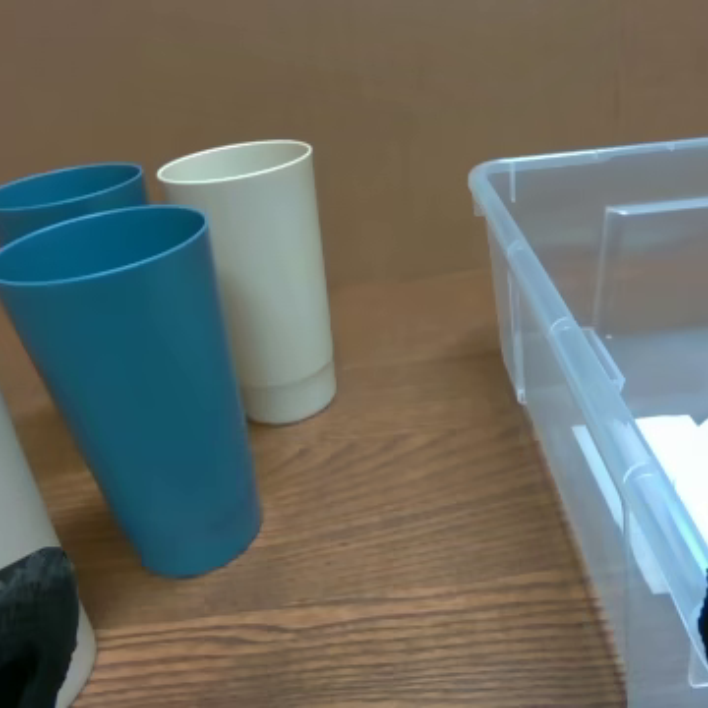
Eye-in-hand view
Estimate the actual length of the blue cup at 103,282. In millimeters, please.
Looks like 179 millimeters.

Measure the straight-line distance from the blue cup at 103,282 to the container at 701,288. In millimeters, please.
They're about 403 millimeters apart.

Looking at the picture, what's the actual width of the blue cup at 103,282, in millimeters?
That'd be about 74 millimeters.

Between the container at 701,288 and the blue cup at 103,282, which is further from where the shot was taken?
the container

